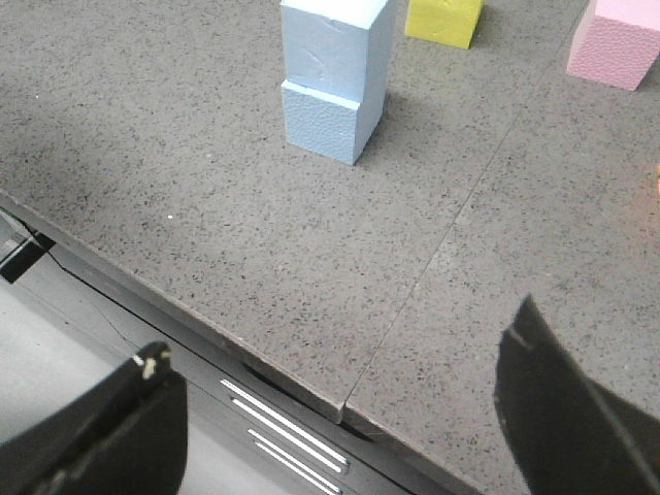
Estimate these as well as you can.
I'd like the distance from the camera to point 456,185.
392 mm.

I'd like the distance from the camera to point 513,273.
350 mm.

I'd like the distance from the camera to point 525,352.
101 mm.

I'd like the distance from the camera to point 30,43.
477 mm.

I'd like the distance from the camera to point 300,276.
347 mm.

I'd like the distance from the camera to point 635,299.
340 mm.

